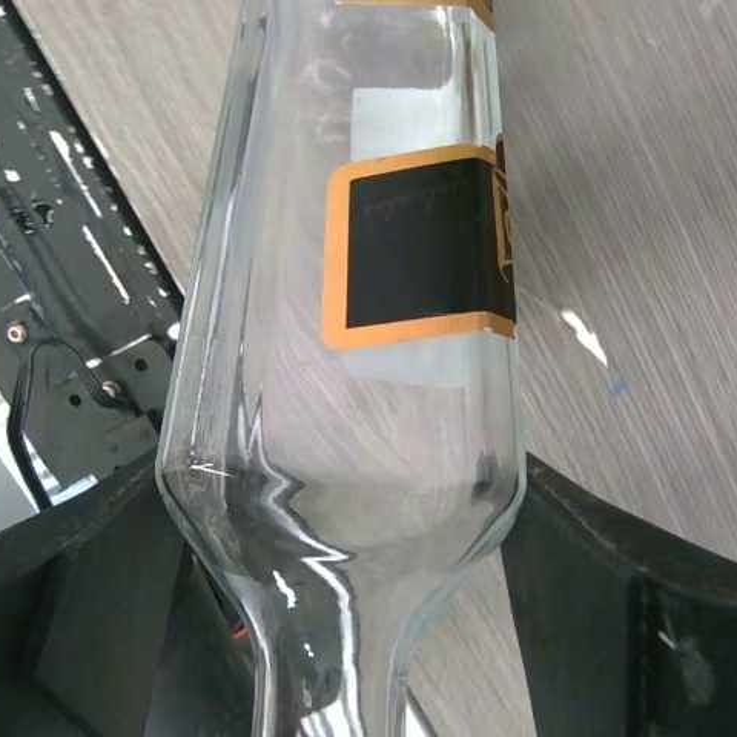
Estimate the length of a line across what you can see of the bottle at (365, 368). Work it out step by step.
Actual size ≈ 6.4 cm
Endpoints: (175, 368), (516, 368)
Size in pixels = 516 − 175 = 341 px
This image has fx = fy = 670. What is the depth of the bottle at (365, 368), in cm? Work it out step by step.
Distance = focal length × actual size / size in pixels = 670 × 6.4 / 341 = 12.6 cm
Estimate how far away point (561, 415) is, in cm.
29.3
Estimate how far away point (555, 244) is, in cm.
27.2
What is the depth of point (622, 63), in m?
0.25
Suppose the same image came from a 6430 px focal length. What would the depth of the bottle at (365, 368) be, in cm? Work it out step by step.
Distance = focal length × actual size / size in pixels = 6430 × 6.4 / 341 = 120.7 cm
